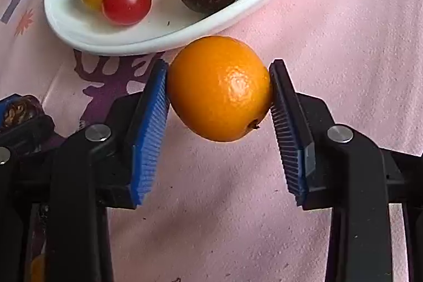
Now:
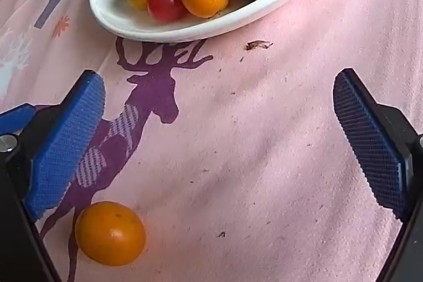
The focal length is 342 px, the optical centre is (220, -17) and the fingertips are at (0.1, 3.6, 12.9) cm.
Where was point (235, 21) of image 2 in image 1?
[196, 32]
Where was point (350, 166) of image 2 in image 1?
[323, 222]
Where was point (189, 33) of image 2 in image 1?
[142, 47]
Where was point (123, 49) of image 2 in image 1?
[80, 54]
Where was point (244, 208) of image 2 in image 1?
[201, 255]
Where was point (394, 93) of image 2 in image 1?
[382, 136]
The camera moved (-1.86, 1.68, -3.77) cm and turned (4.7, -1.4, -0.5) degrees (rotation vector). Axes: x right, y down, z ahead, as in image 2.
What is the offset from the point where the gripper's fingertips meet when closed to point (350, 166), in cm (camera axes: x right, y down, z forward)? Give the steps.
In image 1: (323, 222)
Lens distortion: too large to triangulate
Estimated depth ≈ 13.3 cm
Right of the camera ≈ 6.0 cm
Down from the camera ≈ 8.4 cm
From the fingertips = (right, down, depth) − fingertips = (6.0, 8.4, 13.3) − (0.1, 3.6, 12.9) = (5.9, 4.8, 0.4) cm
Would the fingertips close on that exact spot? no
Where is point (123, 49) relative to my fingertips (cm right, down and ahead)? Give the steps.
In image 1: (80, 54)
Lens distortion: too large to triangulate
Estimated depth ≈ 27.3 cm
Right of the camera ≈ -8.0 cm
Down from the camera ≈ 5.5 cm
From the fingertips = (right, down, depth) − fingertips = (-8.0, 5.5, 27.3) − (0.1, 3.6, 12.9) = (-8.1, 1.9, 14.4) cm
Would the fingertips close on that exact spot? no
